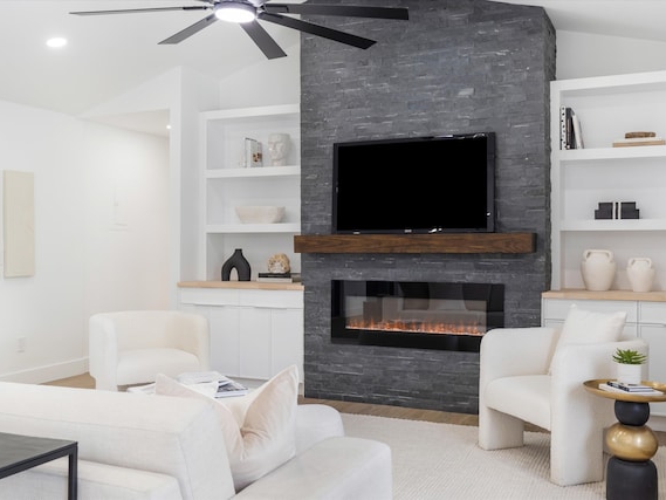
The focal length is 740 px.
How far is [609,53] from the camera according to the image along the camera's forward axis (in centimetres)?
521

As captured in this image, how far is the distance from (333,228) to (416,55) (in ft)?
4.52

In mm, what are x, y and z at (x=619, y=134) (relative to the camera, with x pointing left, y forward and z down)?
(-1992, 5147, -805)

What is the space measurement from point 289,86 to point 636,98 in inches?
110

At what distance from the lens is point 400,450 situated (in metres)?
4.14

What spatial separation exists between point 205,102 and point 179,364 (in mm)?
2639

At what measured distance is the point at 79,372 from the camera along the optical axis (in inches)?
261

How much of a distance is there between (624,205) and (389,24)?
6.83 feet

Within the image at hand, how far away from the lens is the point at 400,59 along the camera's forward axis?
5.32 metres

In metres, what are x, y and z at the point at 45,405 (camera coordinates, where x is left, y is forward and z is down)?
(0.74, 1.90, 0.40)

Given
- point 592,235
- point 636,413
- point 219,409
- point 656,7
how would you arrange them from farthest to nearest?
point 592,235 → point 656,7 → point 636,413 → point 219,409

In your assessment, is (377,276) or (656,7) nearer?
(656,7)

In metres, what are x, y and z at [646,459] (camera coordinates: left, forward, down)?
(-1.38, 3.26, 0.92)

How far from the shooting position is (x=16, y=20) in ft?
15.7

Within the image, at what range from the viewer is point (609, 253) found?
16.2ft

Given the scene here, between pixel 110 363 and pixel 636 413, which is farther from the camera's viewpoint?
pixel 110 363

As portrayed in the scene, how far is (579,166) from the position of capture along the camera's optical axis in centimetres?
524

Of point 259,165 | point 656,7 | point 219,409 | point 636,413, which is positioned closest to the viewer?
point 219,409

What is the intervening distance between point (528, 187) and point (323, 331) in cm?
184

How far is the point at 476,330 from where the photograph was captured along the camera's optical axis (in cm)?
517

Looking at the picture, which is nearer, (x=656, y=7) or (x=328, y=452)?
(x=328, y=452)

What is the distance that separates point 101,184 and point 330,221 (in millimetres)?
2561

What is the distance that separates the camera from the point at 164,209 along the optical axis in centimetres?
772
